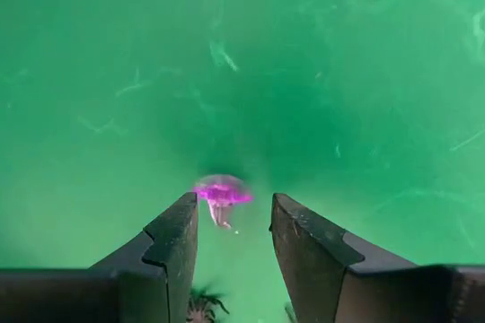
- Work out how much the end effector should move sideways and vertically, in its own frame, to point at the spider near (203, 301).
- left 0.015 meters; down 0.057 meters
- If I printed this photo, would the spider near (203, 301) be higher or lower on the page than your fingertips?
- lower
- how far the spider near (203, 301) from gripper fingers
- 0.061 meters
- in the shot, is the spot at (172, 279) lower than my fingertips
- yes
